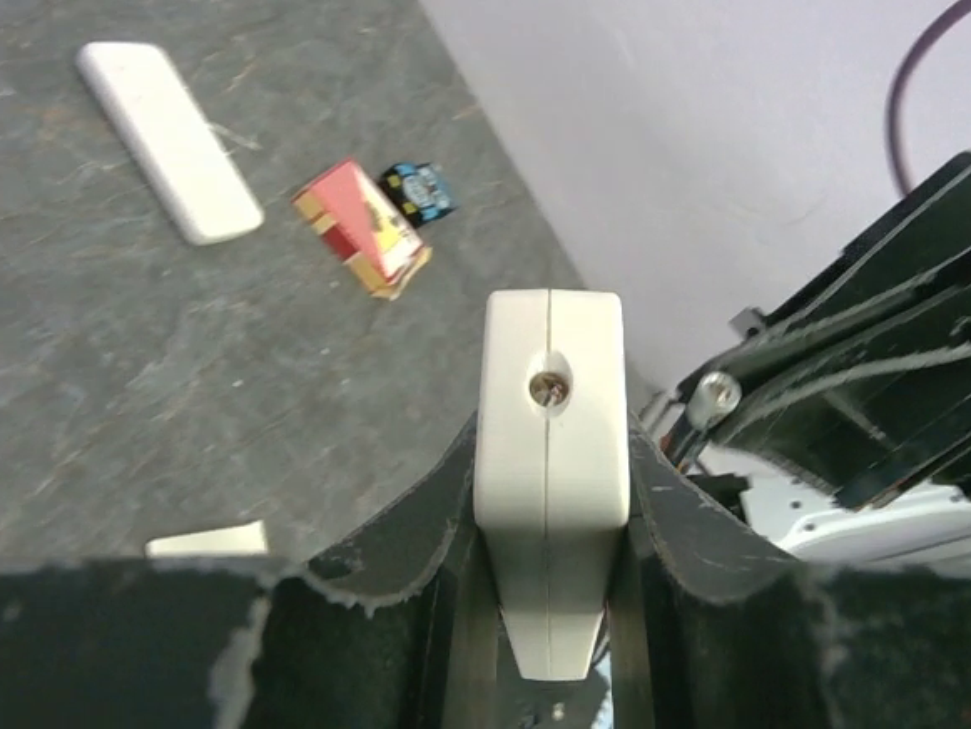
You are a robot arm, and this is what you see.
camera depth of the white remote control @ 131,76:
43.1 cm
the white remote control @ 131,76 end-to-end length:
13.5 cm
